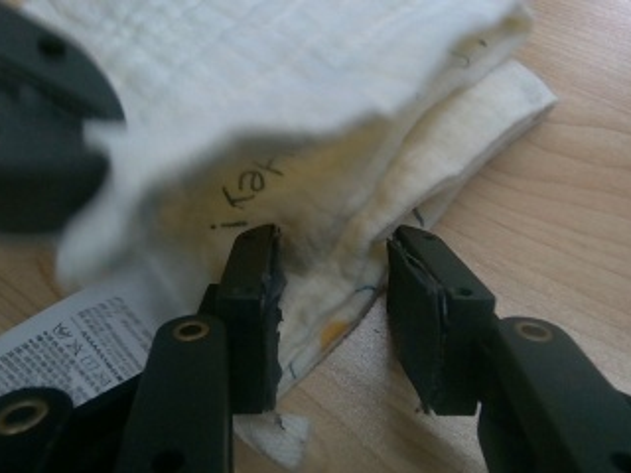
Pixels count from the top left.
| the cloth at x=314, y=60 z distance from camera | 78 mm. |
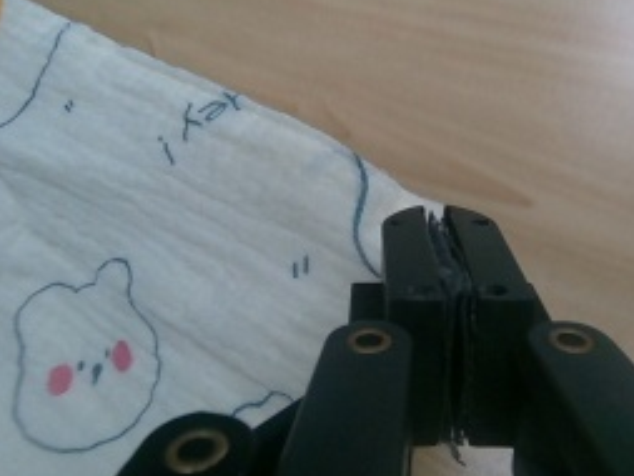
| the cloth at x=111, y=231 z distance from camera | 195 mm. |
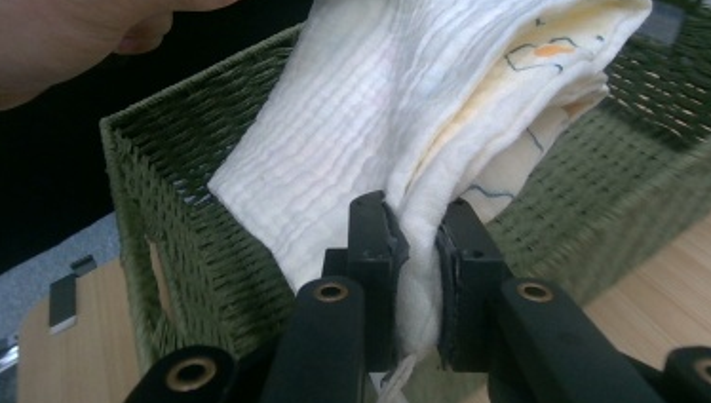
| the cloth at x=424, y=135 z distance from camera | 106 mm. |
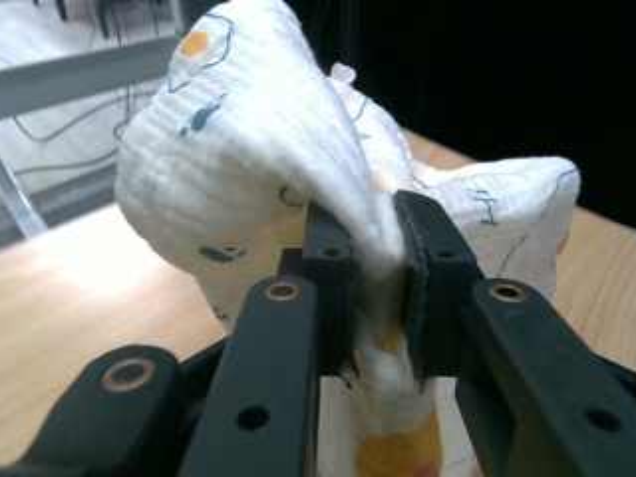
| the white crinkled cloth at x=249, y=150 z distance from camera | 100 mm. |
